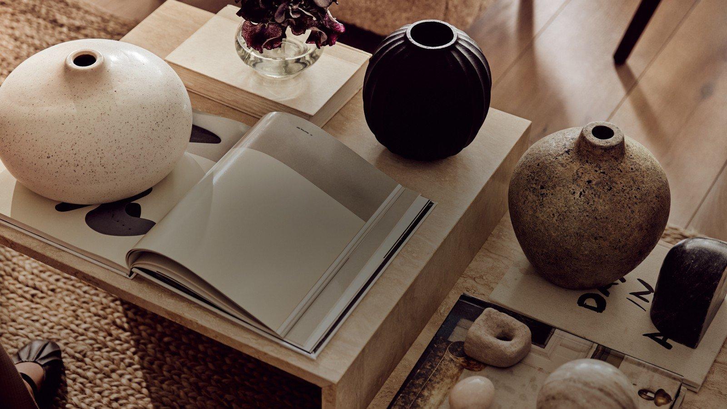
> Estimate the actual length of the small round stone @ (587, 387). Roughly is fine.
84 mm
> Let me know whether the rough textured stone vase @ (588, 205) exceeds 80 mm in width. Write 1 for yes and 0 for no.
1
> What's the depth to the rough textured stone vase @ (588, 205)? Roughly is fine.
1094 mm
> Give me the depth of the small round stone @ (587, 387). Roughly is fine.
947 mm
